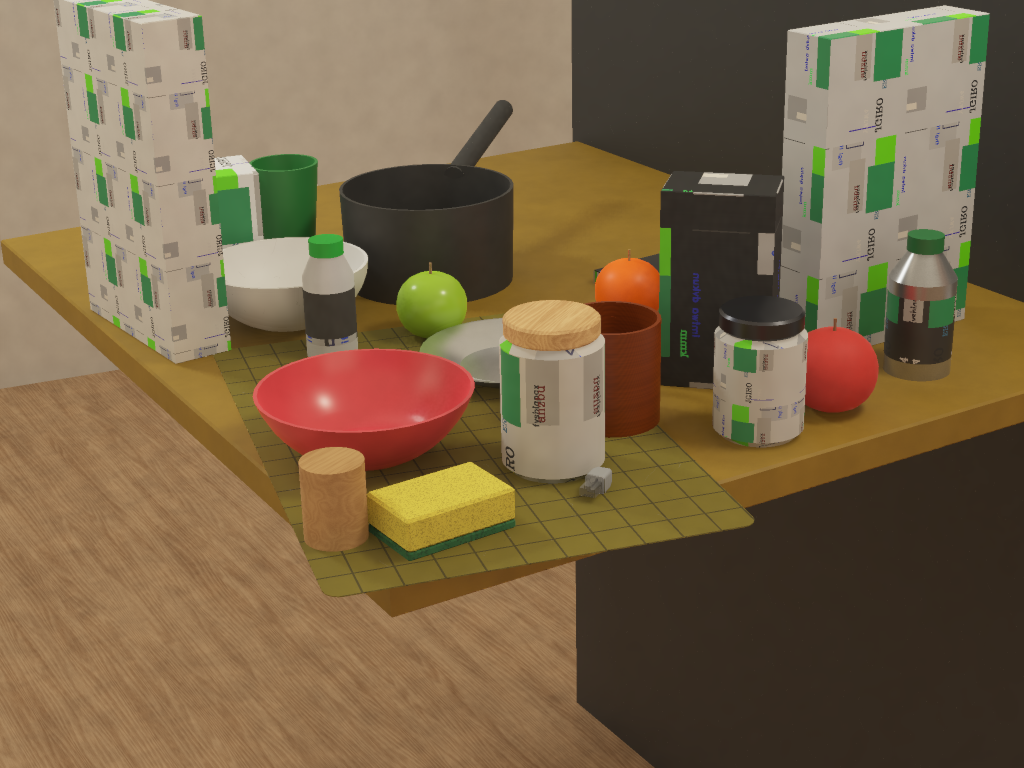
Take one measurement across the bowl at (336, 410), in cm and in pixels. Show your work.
True size ≈ 16.0 cm
Edge pixels: (258, 410), (464, 410)
Size in pixels = 464 - 258 = 206 px
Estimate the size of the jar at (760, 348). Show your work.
True size ≈ 11.5 cm
Edge pixels: (758, 446), (762, 296)
Size in pixels = √((762 - 758)² + (446 - 296)²) = 150 px
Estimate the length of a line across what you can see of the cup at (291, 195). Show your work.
True size ≈ 5.5 cm
Edge pixels: (260, 197), (316, 194)
Size in pixels = √((316 - 260)² + (197 - 194)²) = 56 px
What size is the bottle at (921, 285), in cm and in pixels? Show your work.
True size ≈ 12.6 cm
Edge pixels: (915, 380), (926, 229)
Size in pixels = √((926 - 915)² + (380 - 229)²) = 151 px
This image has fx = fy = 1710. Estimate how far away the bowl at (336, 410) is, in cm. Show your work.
Distance = focal length × true size / size in pixels = 1710 × 16.0 / 206 = 132.8 cm
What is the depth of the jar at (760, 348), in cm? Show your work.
Distance = focal length × true size / size in pixels = 1710 × 11.5 / 150 = 131.1 cm
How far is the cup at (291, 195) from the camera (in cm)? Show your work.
Distance = focal length × true size / size in pixels = 1710 × 5.5 / 56 = 167.9 cm
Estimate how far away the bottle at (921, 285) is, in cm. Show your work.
Distance = focal length × true size / size in pixels = 1710 × 12.6 / 151 = 142.7 cm
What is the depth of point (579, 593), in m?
2.46
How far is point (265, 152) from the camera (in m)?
3.80
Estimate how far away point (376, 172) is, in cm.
172.2
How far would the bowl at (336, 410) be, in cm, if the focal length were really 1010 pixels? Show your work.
Distance = focal length × true size / size in pixels = 1010 × 16.0 / 206 = 78.4 cm
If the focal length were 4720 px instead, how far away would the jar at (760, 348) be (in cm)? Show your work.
Distance = focal length × true size / size in pixels = 4720 × 11.5 / 150 = 361.9 cm
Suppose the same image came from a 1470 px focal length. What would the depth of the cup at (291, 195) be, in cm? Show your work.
Distance = focal length × true size / size in pixels = 1470 × 5.5 / 56 = 144.4 cm
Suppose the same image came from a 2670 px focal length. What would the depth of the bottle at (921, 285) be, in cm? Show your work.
Distance = focal length × true size / size in pixels = 2670 × 12.6 / 151 = 222.8 cm
